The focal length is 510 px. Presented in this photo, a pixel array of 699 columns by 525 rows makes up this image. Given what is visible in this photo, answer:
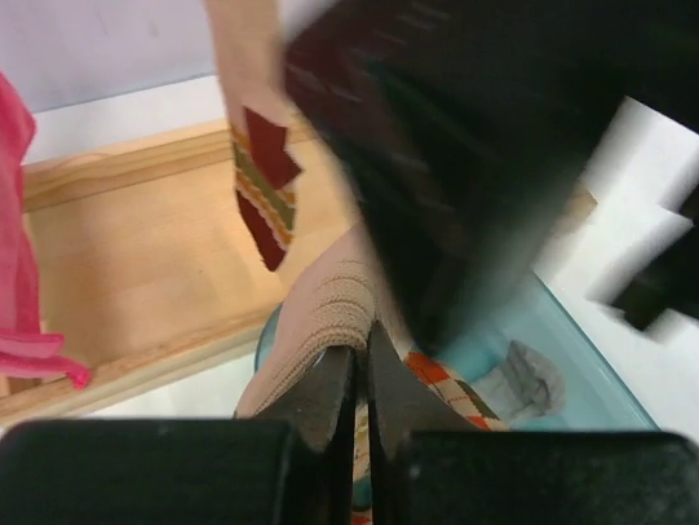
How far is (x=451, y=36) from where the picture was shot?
0.228 feet

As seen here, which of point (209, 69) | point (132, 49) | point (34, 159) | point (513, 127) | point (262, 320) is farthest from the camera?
point (209, 69)

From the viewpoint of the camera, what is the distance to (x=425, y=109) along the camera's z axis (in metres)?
0.078

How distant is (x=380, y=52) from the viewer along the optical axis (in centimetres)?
8.4

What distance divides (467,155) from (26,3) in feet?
1.993

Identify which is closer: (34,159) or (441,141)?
(441,141)

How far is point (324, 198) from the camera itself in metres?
0.549

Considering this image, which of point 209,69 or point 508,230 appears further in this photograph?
point 209,69

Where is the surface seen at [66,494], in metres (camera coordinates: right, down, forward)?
(-0.018, 0.015, 0.032)

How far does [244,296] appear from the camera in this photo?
0.483m

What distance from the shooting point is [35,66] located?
564 mm

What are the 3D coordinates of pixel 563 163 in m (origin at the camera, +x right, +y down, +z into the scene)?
(0.028, -0.013, 0.066)

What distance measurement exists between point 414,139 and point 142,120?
58.7 centimetres

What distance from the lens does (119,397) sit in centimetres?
41.9

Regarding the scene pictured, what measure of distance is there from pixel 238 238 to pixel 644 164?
50.6 cm

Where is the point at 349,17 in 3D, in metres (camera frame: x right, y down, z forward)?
(0.000, -0.042, 0.088)

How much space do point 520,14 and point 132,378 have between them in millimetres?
407

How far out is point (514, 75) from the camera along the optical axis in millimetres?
63

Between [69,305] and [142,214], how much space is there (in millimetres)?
114

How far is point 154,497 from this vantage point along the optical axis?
32mm

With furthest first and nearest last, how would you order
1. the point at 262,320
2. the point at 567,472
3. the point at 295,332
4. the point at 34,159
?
the point at 34,159, the point at 262,320, the point at 295,332, the point at 567,472

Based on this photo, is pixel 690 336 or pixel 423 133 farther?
pixel 690 336

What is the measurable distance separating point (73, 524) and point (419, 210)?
0.213ft
